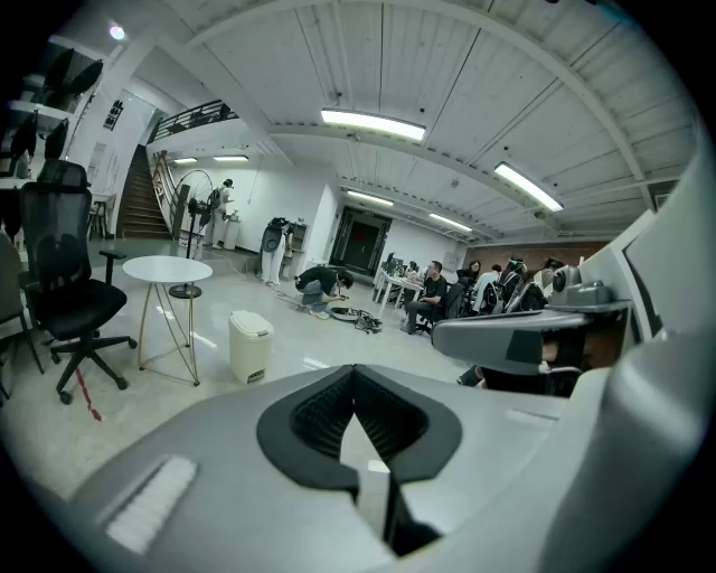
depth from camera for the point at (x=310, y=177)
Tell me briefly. About 3.48 meters from the camera.
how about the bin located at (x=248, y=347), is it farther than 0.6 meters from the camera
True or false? True
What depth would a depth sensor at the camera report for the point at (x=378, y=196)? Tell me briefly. Depth: 4.12 meters.
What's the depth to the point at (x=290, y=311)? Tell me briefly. 2.14 meters, roughly.
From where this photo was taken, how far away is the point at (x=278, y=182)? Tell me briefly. Around 3.51 meters.
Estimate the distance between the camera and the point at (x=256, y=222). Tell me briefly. Estimated at 3.67 meters.
